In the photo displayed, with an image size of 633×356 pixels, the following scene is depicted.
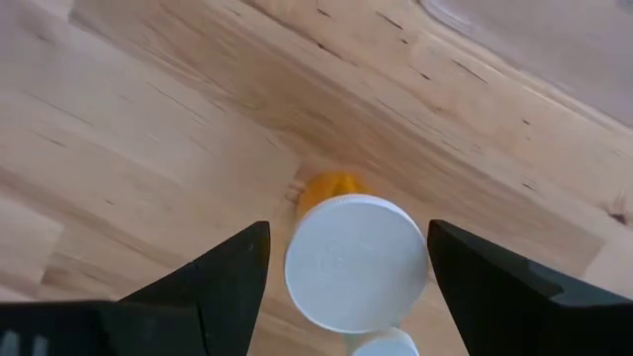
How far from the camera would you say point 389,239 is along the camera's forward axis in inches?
3.75

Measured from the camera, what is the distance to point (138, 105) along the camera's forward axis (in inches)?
5.80

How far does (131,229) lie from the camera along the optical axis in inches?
6.25

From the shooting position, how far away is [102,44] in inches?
5.57

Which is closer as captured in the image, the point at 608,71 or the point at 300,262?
the point at 300,262

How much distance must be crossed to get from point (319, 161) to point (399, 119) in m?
0.04

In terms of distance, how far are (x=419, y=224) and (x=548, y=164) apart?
72mm

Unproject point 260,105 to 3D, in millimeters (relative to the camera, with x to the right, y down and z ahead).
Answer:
(-29, -34, 150)

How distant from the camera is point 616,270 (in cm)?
17.5

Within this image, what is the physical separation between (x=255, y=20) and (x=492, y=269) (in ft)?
0.44

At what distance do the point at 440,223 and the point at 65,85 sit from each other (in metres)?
0.17

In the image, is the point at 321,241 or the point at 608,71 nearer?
the point at 321,241

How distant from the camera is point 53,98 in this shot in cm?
14.5

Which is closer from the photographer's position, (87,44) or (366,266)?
(366,266)

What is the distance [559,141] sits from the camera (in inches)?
6.31

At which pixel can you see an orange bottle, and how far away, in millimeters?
(355,259), 96 millimeters

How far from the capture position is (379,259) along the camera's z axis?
0.316 ft

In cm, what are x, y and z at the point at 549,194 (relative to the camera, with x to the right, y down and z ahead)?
(11.8, 0.9, 16.5)
